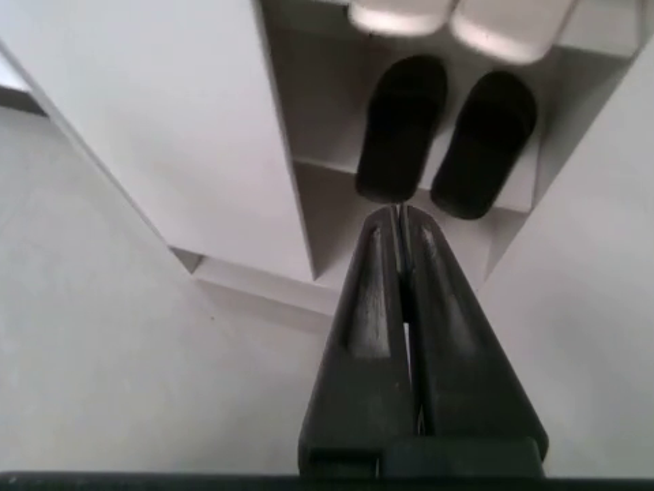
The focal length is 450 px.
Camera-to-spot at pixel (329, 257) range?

approx. 696 mm

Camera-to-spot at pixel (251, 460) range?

approx. 715 mm

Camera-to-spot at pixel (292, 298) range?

approx. 811 mm

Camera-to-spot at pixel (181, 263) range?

approx. 884 mm

